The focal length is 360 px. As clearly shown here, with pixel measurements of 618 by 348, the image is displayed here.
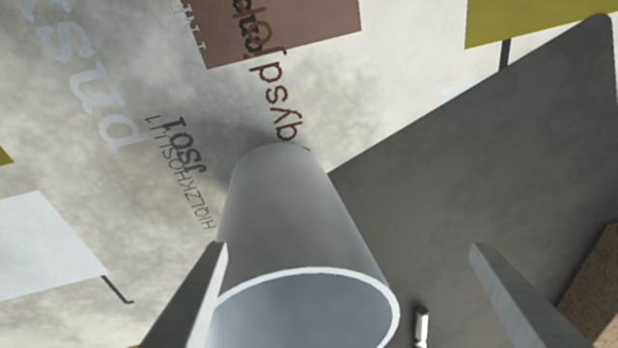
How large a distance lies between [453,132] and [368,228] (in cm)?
9.3

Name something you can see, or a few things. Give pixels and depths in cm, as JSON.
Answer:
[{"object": "cup", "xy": [289, 238], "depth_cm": 14.1}]

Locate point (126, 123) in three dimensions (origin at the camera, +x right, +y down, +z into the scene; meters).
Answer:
(-0.100, -0.028, 0.198)

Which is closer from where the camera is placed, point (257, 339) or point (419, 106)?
point (257, 339)

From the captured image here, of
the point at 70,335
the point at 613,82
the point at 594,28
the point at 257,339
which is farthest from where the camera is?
the point at 70,335

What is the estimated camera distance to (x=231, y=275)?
134 mm

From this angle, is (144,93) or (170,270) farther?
(170,270)

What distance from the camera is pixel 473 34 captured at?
0.198m

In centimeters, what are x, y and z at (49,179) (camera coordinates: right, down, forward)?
(-15.1, 0.3, 21.1)

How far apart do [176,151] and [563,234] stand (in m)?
0.323

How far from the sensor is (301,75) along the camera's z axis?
19.7 centimetres

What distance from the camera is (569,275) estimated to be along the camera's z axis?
0.356m

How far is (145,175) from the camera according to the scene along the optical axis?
0.219 meters

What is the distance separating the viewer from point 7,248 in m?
0.236

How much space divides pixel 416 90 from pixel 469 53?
0.034 m

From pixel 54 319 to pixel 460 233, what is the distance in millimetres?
327

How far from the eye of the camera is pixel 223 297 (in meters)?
0.130

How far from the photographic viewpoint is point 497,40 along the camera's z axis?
202 millimetres
